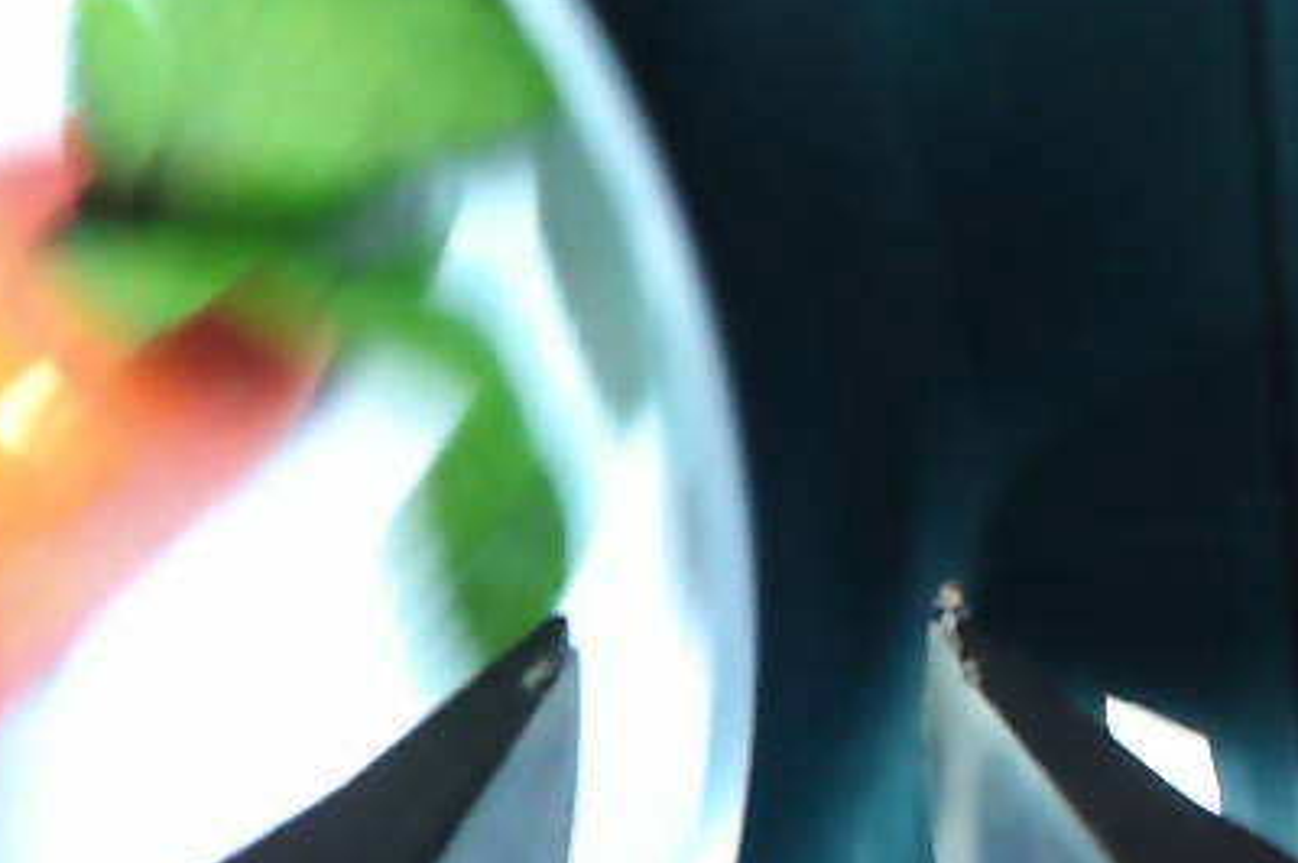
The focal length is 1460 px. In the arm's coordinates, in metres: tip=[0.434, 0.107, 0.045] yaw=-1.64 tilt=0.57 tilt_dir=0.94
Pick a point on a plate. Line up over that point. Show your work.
Plate: at (670, 575)
Where the gripper would land: (878, 659)
Offset right in the image ≈ -0.020 m
Offset up in the image ≈ 0.008 m
Image right, in the arm's axes = (cos(yaw), sin(yaw)) = (cos(-1.64), sin(-1.64)) = (-0.069, -0.998)
Image up, in the arm's axes = (-sin(yaw), cos(yaw)) = (0.998, -0.069)
Move = offset right · image right + offset up · image up = -0.020 · (-0.069, -0.998) + 0.008 · (0.998, -0.069) = (0.009, 0.019) m
Goal = tip + move = (0.434, 0.107) + (0.009, 0.019) = (0.443, 0.126) m
Distance to move = √(0.009² + 0.019²) = 0.021 m
Lined up already (within 0.02 m)? 0.021 ≥ 0.02, so no
